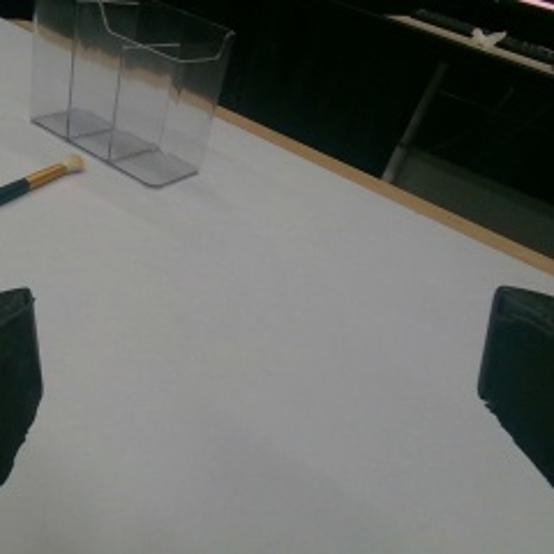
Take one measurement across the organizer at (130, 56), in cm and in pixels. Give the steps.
True size ≈ 13.3 cm
Edges: (32, 64), (214, 108)
Apparent size = √((214 - 32)² + (108 - 64)²) = 187 px
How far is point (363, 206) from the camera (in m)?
0.41
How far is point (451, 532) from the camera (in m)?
0.18
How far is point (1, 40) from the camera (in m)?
0.53
